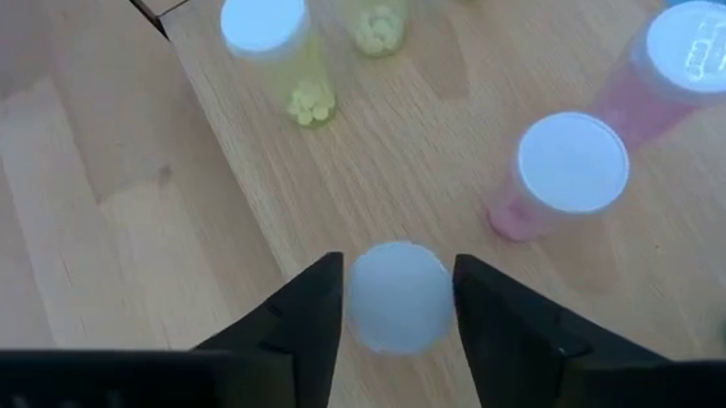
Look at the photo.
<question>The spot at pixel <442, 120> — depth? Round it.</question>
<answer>Roughly 17 cm.</answer>
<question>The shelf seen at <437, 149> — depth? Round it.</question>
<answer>Roughly 17 cm.</answer>
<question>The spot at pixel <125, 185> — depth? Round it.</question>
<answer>Roughly 24 cm.</answer>
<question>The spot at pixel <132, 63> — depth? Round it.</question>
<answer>Roughly 26 cm.</answer>
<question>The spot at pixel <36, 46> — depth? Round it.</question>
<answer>Roughly 27 cm.</answer>
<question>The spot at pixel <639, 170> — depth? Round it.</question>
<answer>Roughly 16 cm.</answer>
